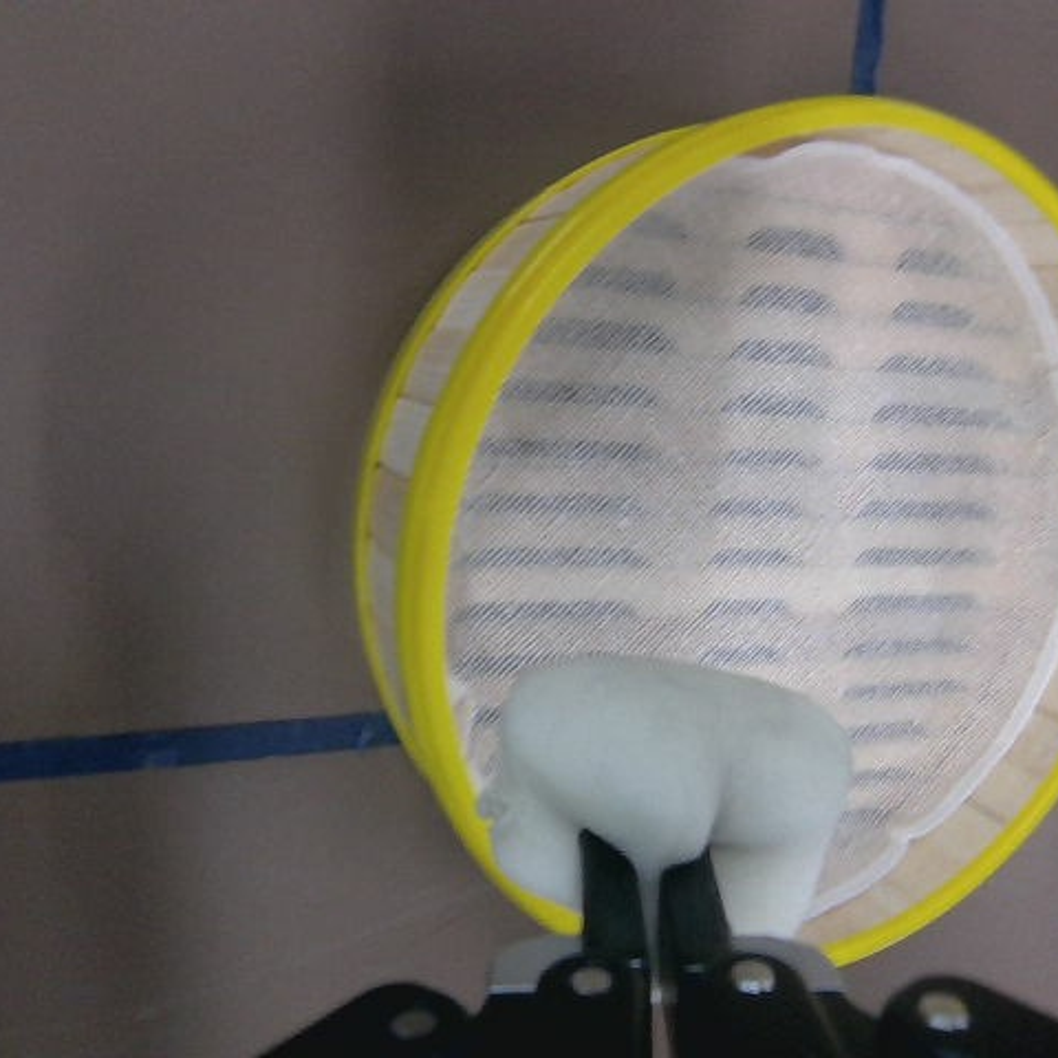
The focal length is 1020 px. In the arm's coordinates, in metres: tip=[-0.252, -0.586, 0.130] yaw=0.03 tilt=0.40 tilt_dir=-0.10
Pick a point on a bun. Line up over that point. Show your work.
Bun: pixel (666, 785)
Spot straight below the gripper: (448, 699)
Gap right in the image ≈ -0.002 m
Gap up in the image ≈ 0.024 m (as if seen from straight overhead; perspective puts the point's pixel below the landing spot)
Image right, in the arm's axes = (cos(yaw), sin(yaw)) = (cos(0.03), sin(0.03)) = (1.000, 0.030)
Image up, in the arm's axes = (-sin(yaw), cos(yaw)) = (-0.030, 1.000)
Move = gap right * image right + gap up * image up = -0.002 * (1.000, 0.030) + 0.024 * (-0.030, 1.000) = (-0.003, 0.024) m
Target = tip + move = (-0.252, -0.586) + (-0.003, 0.024) = (-0.255, -0.562) m
Distance to move = sqrt((-0.003)^2 + 0.024^2) = 0.024 m
Lined up to begin with (within 0.02 m)? 0.024 >= 0.02, so no
